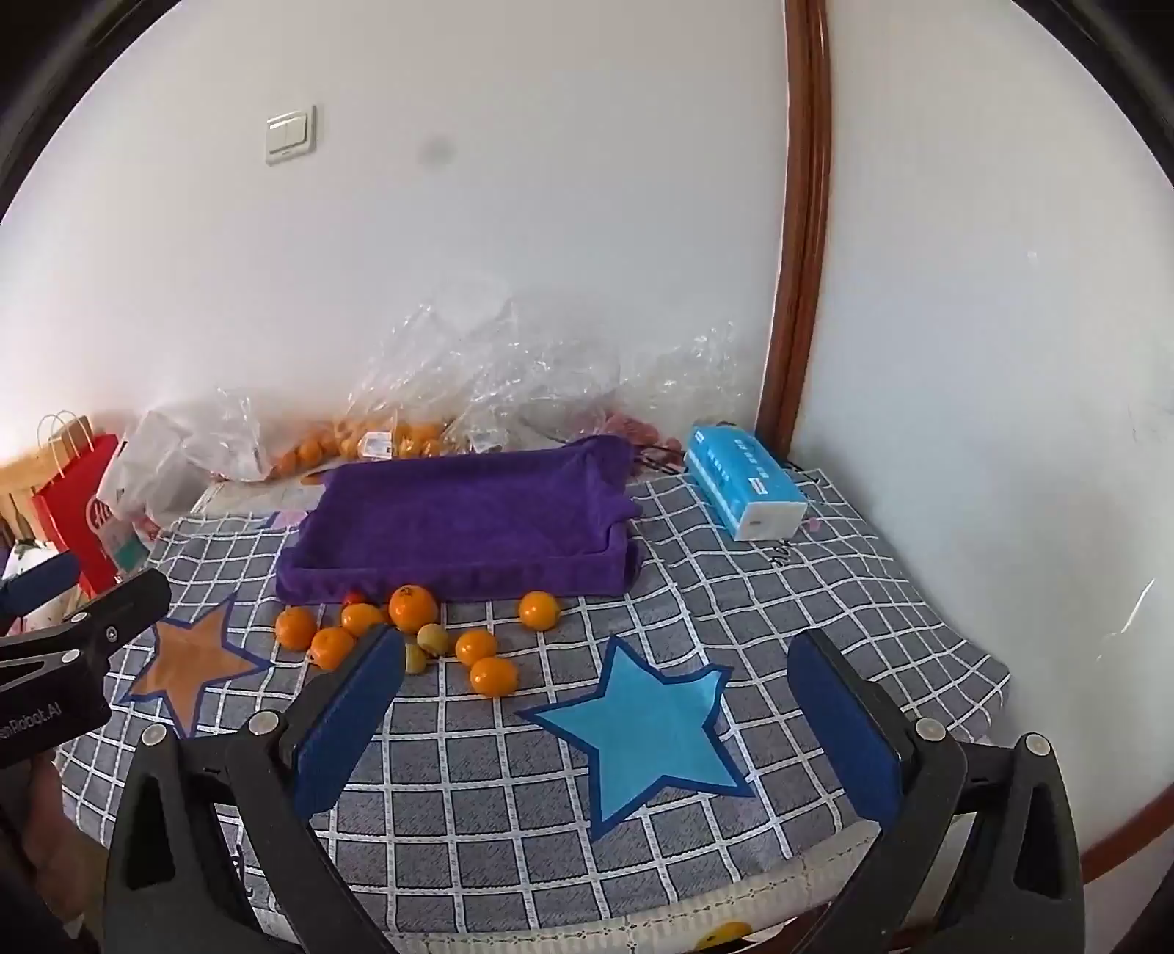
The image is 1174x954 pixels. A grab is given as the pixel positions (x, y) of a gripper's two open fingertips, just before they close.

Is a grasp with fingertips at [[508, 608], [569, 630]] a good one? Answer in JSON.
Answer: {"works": true}

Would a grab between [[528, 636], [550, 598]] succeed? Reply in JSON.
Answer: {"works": true}

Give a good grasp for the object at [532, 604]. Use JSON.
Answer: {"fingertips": [[495, 619], [586, 615]]}

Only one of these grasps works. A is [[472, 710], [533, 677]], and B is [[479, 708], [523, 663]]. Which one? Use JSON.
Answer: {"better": "B", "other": "slips"}

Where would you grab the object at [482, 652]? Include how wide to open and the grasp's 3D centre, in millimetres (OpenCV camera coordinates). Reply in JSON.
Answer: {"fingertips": [[456, 684], [516, 654]], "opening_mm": 55, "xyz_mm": [-86, 133, 332]}

